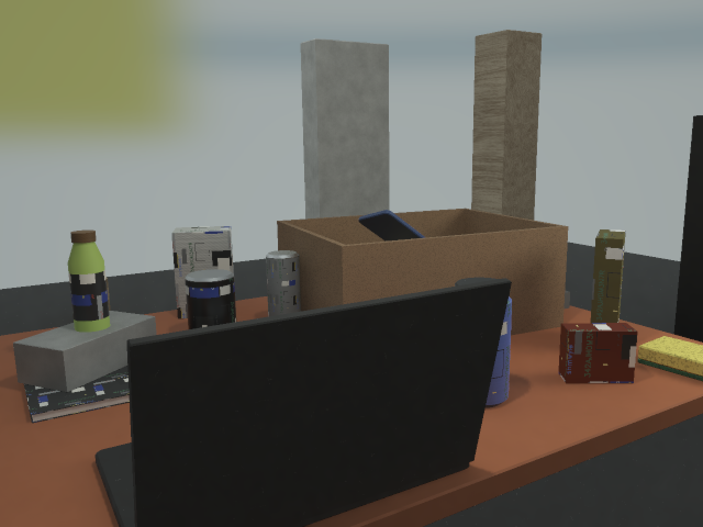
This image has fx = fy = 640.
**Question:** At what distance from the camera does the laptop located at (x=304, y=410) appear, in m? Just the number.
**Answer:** 0.479

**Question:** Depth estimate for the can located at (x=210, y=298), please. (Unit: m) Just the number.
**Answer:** 0.963

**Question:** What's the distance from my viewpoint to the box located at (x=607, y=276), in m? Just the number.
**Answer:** 0.901

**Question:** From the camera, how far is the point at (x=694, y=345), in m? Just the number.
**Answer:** 0.876

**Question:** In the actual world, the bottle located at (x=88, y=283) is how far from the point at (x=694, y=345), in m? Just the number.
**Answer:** 0.831

